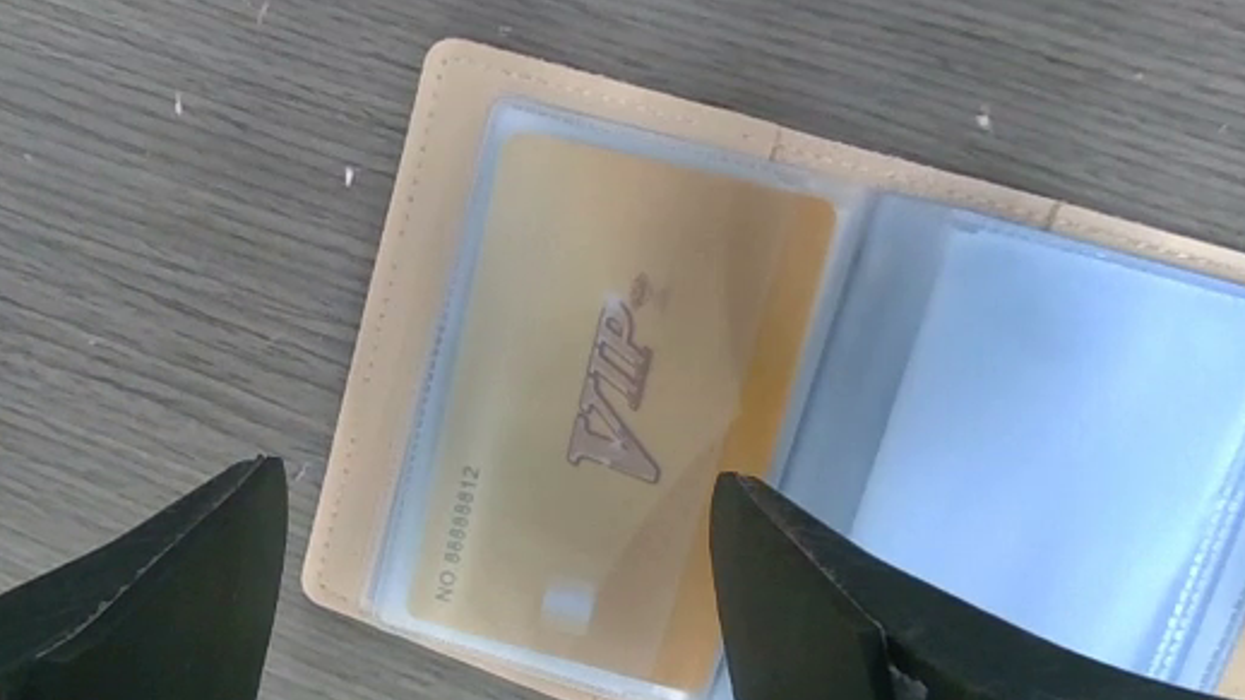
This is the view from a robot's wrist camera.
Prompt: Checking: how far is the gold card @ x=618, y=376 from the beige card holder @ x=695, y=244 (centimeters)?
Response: 2.5 cm

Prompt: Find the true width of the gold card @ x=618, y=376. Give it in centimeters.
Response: 5.6 cm

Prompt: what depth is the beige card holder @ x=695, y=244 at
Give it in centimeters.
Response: 17.1 cm

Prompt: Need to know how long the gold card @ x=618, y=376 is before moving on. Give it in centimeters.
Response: 8.7 cm

